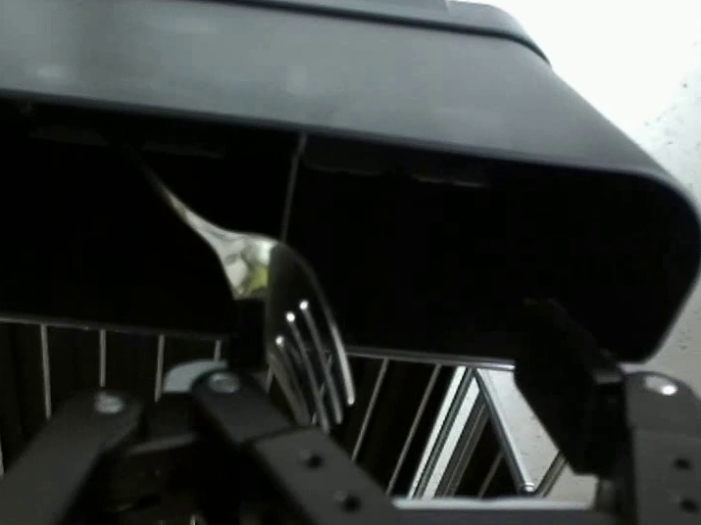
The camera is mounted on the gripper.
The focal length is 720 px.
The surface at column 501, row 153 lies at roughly 6 inches from the camera.
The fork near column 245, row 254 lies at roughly 7 inches from the camera.
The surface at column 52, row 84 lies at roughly 6 inches from the camera.
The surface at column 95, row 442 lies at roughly 4 inches from the camera.
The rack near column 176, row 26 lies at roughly 8 inches from the camera.
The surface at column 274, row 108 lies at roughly 6 inches from the camera.
